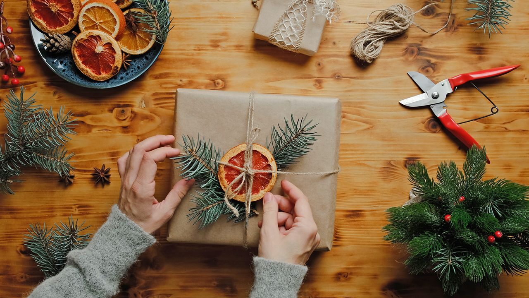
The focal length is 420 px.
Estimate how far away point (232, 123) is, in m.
0.638
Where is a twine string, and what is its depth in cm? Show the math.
Pixel: (251, 171)
Edges: (244, 245), (254, 92)
Size in the image = √((254 − 244)² + (245 − 92)²) = 153 px
True size ≈ 21.9 cm
Depth = focal length × true size ÷ size in the image = 420 × 21.9 ÷ 153 = 60.1 cm
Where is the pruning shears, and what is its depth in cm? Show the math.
Pixel: (444, 90)
Edges: (402, 104), (518, 66)
Size in the image = √((518 − 402)² + (104 − 66)²) = 122 px
True size ≈ 20.6 cm
Depth = focal length × true size ÷ size in the image = 420 × 20.6 ÷ 122 = 70.9 cm
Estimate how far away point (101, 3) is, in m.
0.668
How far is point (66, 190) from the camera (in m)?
0.723
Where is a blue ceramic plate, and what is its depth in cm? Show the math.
Pixel: (84, 81)
Edges: (40, 56), (148, 68)
Size in the image = √((148 − 40)² + (68 − 56)²) = 109 px
True size ≈ 18.1 cm
Depth = focal length × true size ÷ size in the image = 420 × 18.1 ÷ 109 = 69.7 cm
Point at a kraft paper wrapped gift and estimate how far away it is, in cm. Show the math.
Pixel: (232, 132)
Edges: (175, 145), (337, 159)
Size in the image = √((337 − 175)² + (159 − 145)²) = 163 px
True size ≈ 25.0 cm
Depth = focal length × true size ÷ size in the image = 420 × 25.0 ÷ 163 = 64.4 cm
